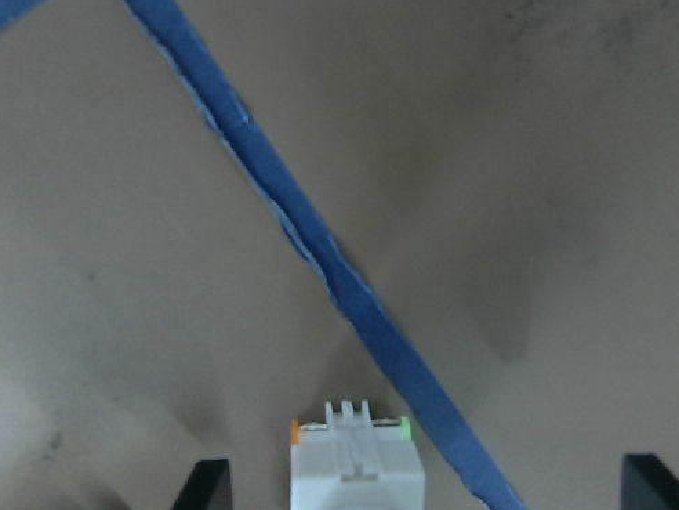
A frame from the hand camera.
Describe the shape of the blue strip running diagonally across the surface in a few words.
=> Long, narrow and mostly straight
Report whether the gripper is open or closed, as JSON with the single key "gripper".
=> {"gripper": "open"}
How far off is the spot at column 353, row 483 from whoever took this picture in metres?
=> 0.139 m
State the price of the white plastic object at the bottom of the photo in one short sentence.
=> I can't tell its price from the photo.
